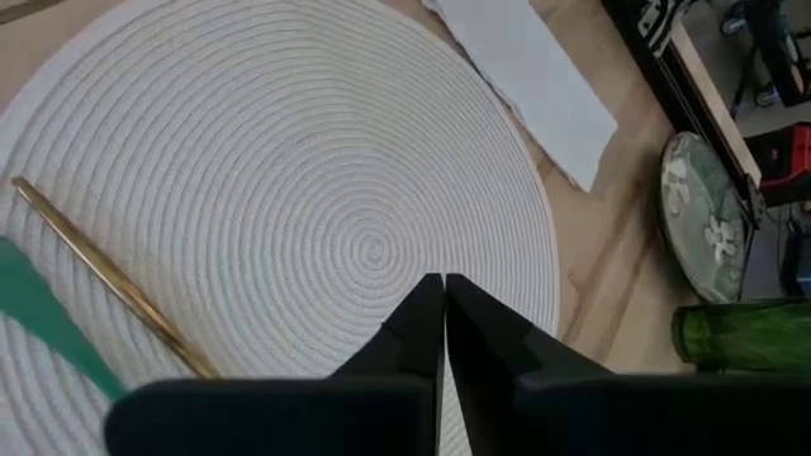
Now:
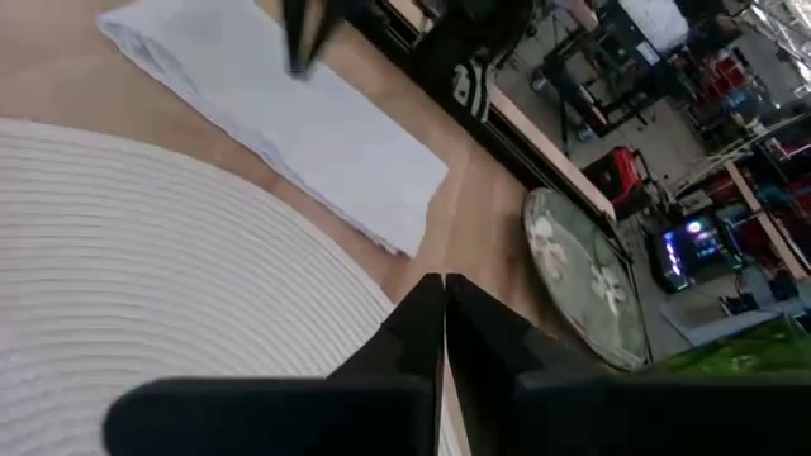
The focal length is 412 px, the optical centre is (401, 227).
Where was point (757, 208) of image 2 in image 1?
out of view
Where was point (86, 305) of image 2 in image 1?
[380, 117]
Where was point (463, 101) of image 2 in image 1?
[644, 33]
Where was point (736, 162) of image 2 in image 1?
out of view
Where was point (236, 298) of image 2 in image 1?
[450, 141]
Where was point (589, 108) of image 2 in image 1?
[788, 66]
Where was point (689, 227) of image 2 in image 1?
out of view
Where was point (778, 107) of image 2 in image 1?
out of view
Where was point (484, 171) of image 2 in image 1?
[641, 103]
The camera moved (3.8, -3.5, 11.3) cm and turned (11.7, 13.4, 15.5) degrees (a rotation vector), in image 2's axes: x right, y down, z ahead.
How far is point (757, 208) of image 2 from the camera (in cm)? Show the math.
Match in image 1: out of view, so can't triangulate
Depth ≈ 273.4 cm
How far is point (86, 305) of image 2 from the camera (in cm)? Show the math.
Match in image 1: (380, 117)
Lens distortion: small
Without the rotation = (380, 117) rotated by (-11.7, -13.4, -15.5) degrees = (265, 223)
Disparity in x = 265 - 86 = 179 px
Pixels from centre = 265 - 401 = -136 px
Depth = (focal length · move right - pixels from centre · move ahead) / disparity = (412 · 3.8 - (-136) · 11.3) / 179 = (1565.6 - (-1536.8)) / 179 = 3102.4 / 179 = 17.3 cm
